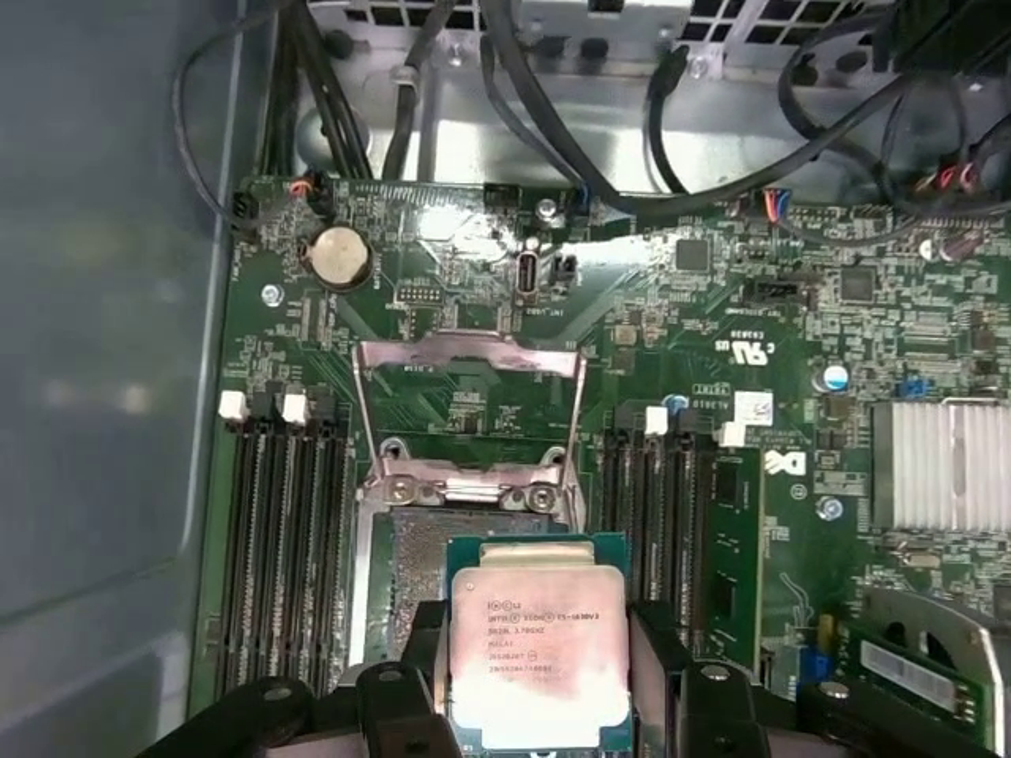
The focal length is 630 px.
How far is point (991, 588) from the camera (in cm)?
20.9
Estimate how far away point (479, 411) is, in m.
0.217
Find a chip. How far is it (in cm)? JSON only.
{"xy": [689, 251], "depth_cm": 22.1}
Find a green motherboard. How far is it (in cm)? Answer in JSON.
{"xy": [766, 340], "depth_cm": 21.8}
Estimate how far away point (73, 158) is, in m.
0.145
